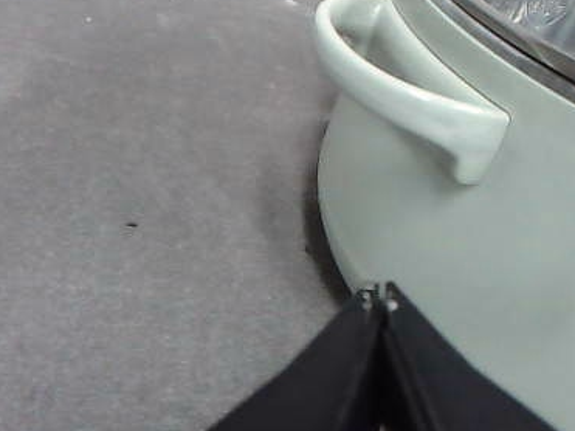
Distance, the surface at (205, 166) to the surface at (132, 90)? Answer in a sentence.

Going straight from the surface at (205, 166) to the surface at (132, 90) covers 6.9 cm.

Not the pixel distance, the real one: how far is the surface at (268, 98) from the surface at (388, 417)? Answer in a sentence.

The direct distance between the surface at (268, 98) and the surface at (388, 417) works out to 30.5 cm.

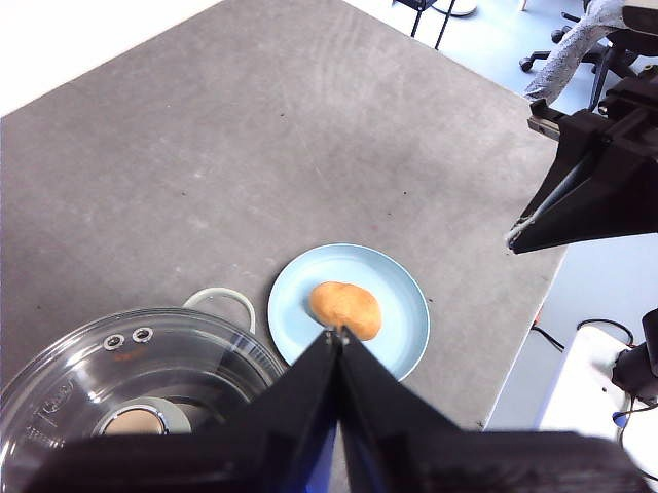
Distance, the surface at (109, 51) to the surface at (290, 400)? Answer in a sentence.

Going straight from the surface at (109, 51) to the surface at (290, 400) covers 86.6 cm.

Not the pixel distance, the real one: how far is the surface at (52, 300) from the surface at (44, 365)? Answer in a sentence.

The direct distance between the surface at (52, 300) and the surface at (44, 365) works out to 19.3 cm.

